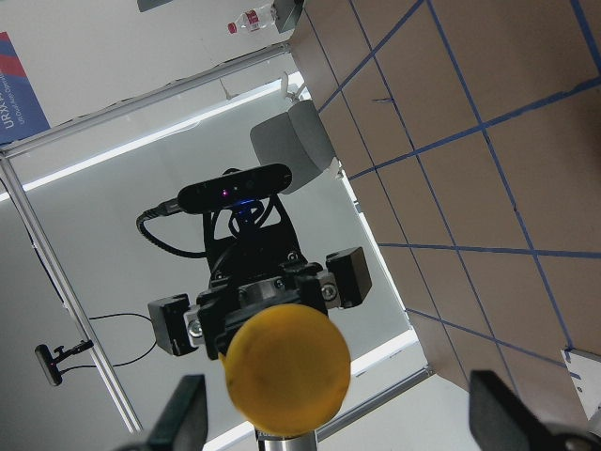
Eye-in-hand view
Please estimate how far the point at (13, 62) lies from the point at (383, 397). Answer in feet. Answer in a sentence.
Answer:
It's about 7.8 feet.
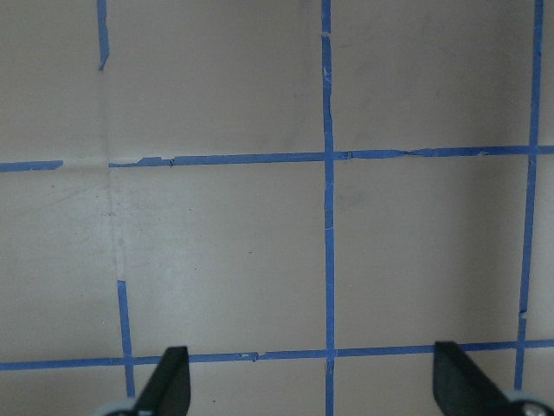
Please estimate how far the point at (3, 44) lies from the point at (146, 135). Answer in feet. Answer in a sentence.
Answer:
It's about 0.6 feet.
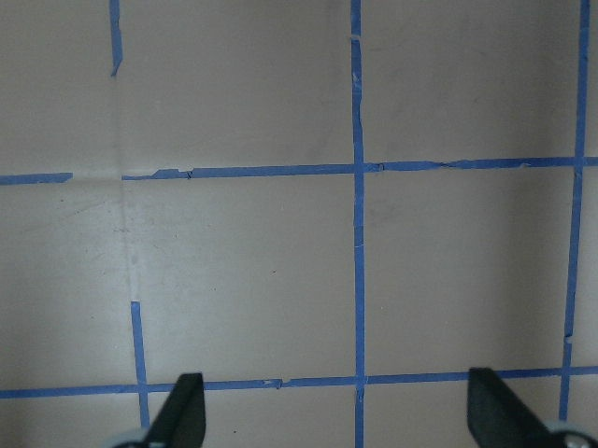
Please estimate how far the point at (548, 411) lies from the point at (273, 181). Answer in feet. Answer in a sentence.
Answer:
It's about 1.4 feet.
